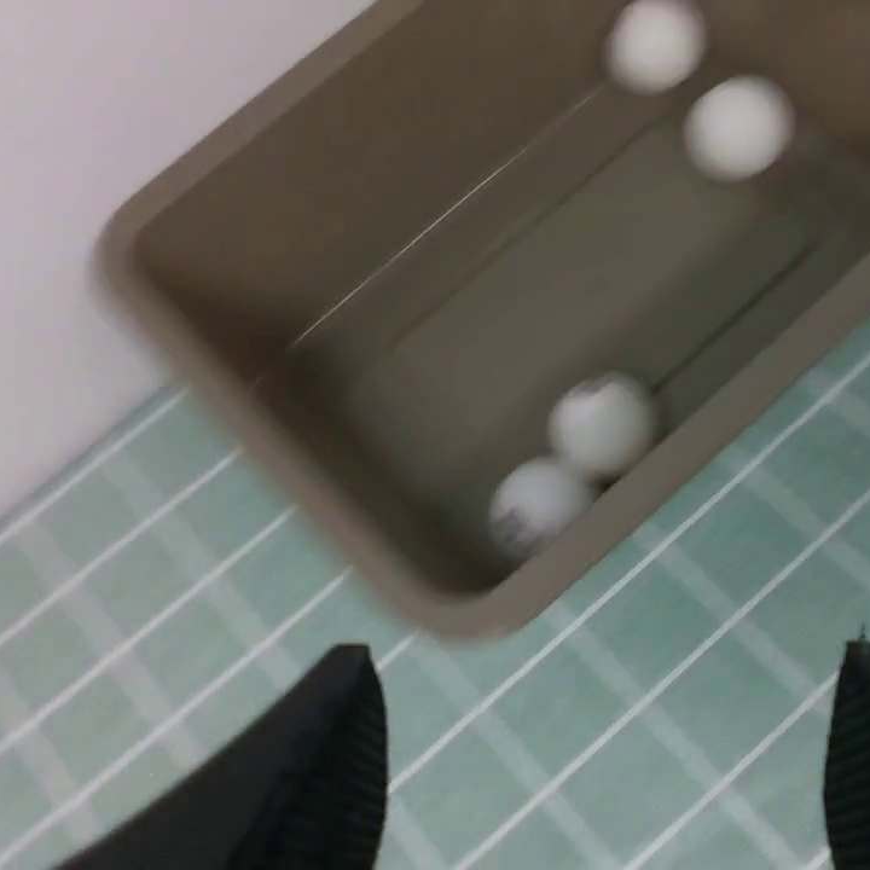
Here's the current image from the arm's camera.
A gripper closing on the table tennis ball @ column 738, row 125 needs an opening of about 5.0 centimeters.
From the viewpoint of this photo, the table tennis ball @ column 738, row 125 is 45.3 centimeters away.
